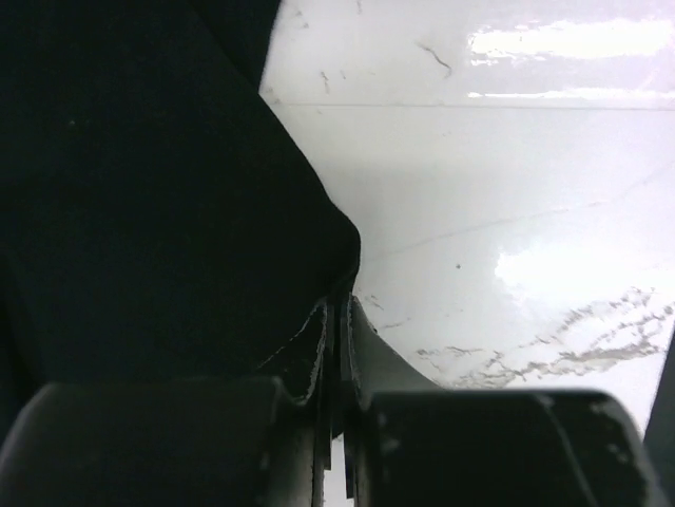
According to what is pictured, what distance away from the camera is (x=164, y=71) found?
0.144 metres

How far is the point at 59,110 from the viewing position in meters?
0.155

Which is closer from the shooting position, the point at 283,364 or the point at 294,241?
the point at 283,364

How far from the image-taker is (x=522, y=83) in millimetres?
121

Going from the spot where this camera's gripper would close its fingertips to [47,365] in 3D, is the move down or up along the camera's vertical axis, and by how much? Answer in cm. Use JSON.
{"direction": "down", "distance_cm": 3.1}

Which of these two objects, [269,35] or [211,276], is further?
[211,276]

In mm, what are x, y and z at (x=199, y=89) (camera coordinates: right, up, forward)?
(-50, 58, 143)

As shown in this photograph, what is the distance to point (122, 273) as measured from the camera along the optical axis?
0.548 ft

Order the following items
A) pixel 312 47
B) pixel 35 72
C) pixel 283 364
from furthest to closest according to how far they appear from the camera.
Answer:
1. pixel 35 72
2. pixel 312 47
3. pixel 283 364

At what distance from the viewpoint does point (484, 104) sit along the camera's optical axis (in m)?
0.125

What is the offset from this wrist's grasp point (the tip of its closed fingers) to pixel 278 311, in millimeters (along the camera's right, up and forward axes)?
(-23, -3, 9)

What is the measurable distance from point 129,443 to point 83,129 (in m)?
0.161

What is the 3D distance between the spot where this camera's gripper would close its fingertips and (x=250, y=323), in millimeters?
38

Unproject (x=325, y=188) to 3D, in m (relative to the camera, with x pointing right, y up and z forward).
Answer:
(-0.006, 0.023, 0.145)

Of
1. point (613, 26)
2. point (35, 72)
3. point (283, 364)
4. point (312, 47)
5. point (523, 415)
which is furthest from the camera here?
point (35, 72)

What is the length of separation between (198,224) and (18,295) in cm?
9.5

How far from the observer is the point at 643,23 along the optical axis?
0.110 meters

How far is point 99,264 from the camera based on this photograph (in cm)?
16.8

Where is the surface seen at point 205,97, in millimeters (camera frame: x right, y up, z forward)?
(-48, 55, 144)

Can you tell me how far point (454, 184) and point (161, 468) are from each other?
0.395ft

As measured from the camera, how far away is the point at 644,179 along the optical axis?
11.9 cm

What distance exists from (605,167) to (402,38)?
0.072 m

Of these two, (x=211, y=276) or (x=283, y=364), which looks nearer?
(x=283, y=364)

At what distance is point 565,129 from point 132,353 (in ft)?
0.599

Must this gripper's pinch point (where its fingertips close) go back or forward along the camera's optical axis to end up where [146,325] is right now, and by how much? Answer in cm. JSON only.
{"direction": "forward", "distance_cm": 2.1}

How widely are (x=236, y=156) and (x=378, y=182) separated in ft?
0.168

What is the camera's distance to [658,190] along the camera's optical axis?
119 mm
